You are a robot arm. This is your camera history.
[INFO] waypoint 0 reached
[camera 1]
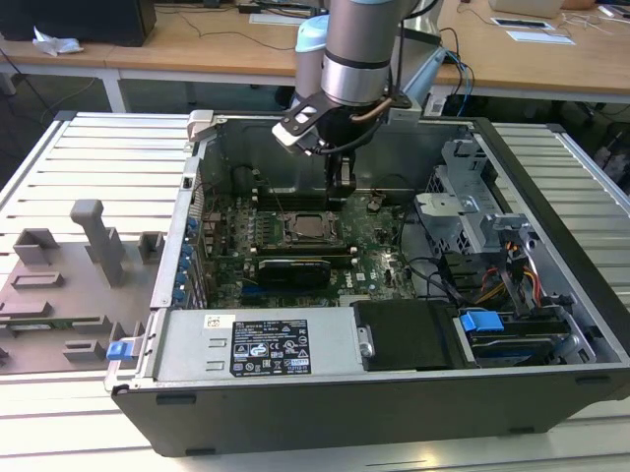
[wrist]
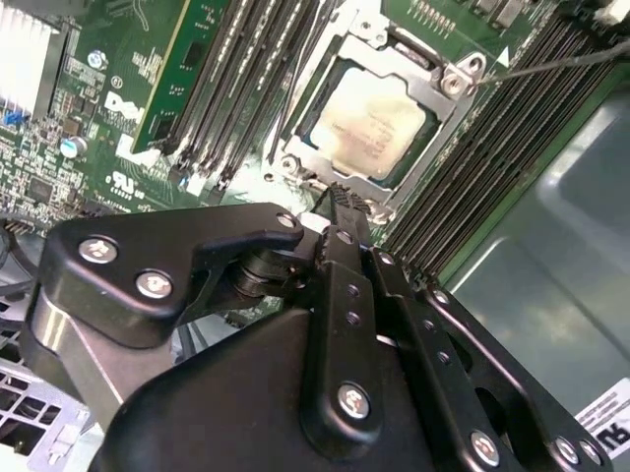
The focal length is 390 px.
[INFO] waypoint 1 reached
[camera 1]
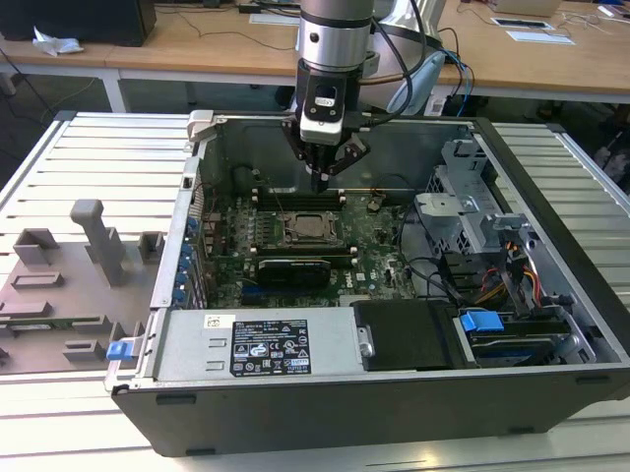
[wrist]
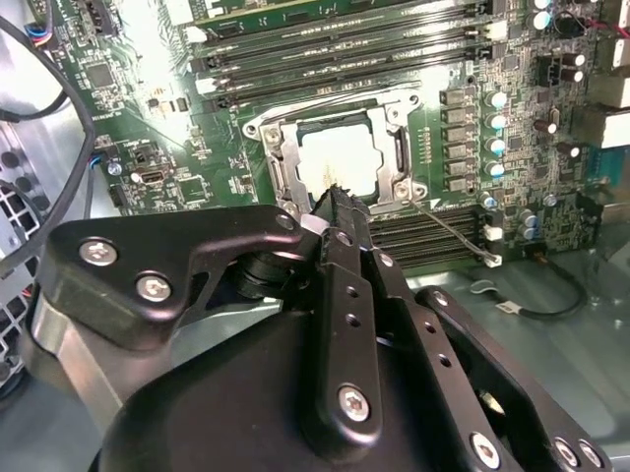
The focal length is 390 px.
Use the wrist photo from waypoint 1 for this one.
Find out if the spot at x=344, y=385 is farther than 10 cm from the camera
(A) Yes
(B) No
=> (B)
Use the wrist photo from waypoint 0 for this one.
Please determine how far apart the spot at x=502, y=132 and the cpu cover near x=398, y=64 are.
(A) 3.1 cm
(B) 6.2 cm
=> (B)
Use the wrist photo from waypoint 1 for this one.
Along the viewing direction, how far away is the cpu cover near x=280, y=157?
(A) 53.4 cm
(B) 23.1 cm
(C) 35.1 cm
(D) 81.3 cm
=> (B)
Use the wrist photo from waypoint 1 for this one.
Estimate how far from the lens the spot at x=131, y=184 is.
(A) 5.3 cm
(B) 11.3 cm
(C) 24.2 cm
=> (C)
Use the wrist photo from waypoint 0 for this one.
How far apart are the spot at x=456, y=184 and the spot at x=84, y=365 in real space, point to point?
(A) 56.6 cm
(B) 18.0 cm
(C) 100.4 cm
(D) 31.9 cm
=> (B)
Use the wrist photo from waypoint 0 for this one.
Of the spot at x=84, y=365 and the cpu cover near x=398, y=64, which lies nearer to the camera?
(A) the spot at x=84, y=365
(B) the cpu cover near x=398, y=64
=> (A)
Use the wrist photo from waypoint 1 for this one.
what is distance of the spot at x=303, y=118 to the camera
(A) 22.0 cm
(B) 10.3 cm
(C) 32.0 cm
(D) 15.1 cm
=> (A)
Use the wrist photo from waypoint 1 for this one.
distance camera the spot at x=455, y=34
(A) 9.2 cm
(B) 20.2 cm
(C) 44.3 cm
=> (B)
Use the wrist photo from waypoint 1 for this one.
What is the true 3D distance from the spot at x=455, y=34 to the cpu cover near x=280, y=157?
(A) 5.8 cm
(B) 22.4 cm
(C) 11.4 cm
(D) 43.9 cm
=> (C)
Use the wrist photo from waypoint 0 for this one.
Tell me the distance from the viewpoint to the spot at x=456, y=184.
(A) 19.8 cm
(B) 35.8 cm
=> (A)
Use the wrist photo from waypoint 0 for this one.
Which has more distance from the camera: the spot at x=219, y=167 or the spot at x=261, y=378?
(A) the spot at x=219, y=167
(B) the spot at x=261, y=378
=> (A)
